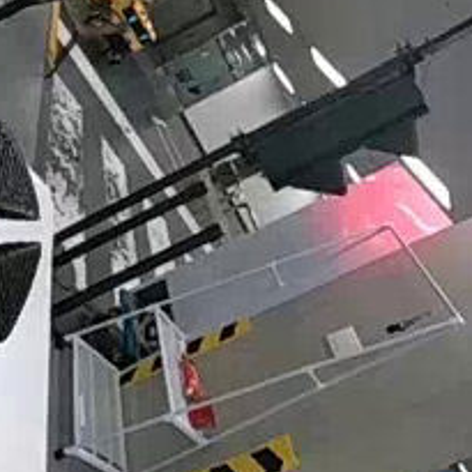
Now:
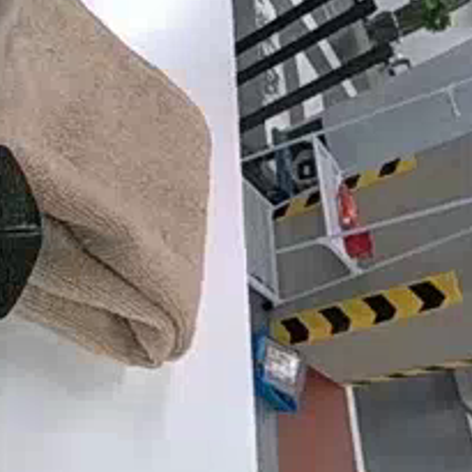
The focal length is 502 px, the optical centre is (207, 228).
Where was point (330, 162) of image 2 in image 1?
[172, 330]
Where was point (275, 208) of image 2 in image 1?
[121, 373]
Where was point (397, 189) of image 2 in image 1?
[236, 354]
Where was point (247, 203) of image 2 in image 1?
[92, 375]
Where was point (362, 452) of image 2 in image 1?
out of view
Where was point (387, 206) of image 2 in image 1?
[227, 371]
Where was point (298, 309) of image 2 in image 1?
out of view
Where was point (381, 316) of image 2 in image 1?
out of view
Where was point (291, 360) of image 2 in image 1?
out of view
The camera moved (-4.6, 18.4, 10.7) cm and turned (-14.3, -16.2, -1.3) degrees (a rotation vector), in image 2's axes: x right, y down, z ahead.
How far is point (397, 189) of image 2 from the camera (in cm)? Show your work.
Match in image 1: (236, 354)
Lens distortion: small
Without the rotation = (236, 354) rotated by (14.3, 16.2, 1.3) degrees = (381, 231)
Disparity in y = 231 - 189 = 42 px
Pixels from centre = 231 - 228 = 3 px
Depth = (focal length * move down - pixels from centre * move ahead) / disparity = (502 * 18.4 - 3 * 10.7) / 42 = (9236.8 - 32.1) / 42 = 9204.7 / 42 = 219.2 cm
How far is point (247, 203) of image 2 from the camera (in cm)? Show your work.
Match in image 1: (92, 375)
Lens distortion: small
Without the rotation = (92, 375) rotated by (14.3, 16.2, 1.3) degrees = (237, 242)
Disparity in y = 242 - 203 = 39 px
Pixels from centre = 242 - 228 = 14 px
Depth = (focal length * move down - pixels from centre * move ahead) / disparity = (502 * 18.4 - 14 * 10.7) / 39 = (9236.8 - 149.8) / 39 = 9087 / 39 = 233.0 cm
